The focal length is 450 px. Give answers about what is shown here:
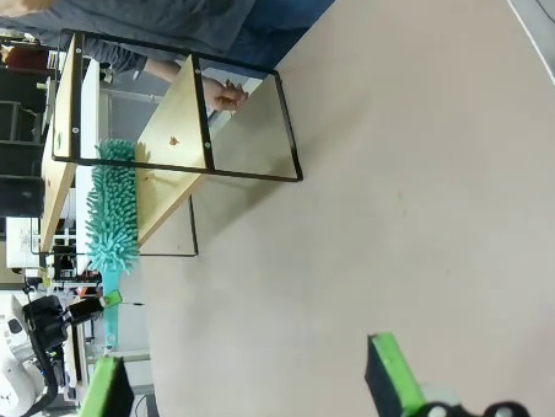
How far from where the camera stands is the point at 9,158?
4.054 m

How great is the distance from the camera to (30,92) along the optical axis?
13.962ft

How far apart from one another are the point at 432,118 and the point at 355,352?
12.37 inches

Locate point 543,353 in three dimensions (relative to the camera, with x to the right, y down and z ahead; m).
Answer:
(0.243, 0.126, 0.340)

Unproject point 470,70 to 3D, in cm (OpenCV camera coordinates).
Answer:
(20.7, -14.5, 43.2)

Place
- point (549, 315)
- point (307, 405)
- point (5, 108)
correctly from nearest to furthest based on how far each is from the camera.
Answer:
point (549, 315), point (307, 405), point (5, 108)

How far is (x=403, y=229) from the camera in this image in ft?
1.735

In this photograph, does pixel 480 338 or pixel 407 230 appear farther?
pixel 407 230

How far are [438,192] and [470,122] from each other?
87 millimetres

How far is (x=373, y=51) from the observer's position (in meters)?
0.568

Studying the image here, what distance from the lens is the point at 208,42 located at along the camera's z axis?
31.48 inches

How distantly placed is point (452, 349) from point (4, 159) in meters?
4.727

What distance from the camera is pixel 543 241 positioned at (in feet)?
1.162

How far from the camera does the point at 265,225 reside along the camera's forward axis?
82.6cm

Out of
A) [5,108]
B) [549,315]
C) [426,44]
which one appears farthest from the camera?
[5,108]

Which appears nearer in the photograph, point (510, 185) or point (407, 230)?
point (510, 185)

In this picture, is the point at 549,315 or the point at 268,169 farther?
the point at 268,169

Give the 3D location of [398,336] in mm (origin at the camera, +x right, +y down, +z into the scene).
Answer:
(149, 152, 516)

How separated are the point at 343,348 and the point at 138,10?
63.7 cm

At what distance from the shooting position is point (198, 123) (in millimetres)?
596

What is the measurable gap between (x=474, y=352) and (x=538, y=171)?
189 mm

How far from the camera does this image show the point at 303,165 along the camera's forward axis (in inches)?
28.29

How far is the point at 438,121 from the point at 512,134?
0.340ft
